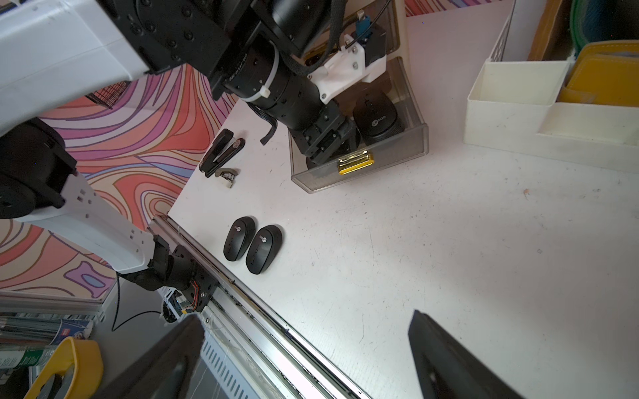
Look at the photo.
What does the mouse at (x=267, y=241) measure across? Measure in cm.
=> It's about 5.6 cm across.
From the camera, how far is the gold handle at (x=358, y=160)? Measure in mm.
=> It's roughly 320 mm from the lens.
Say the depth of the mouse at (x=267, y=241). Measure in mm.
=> It's 444 mm away.
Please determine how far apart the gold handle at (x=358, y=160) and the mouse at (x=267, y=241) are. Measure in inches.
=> Estimated: 9.3 in.
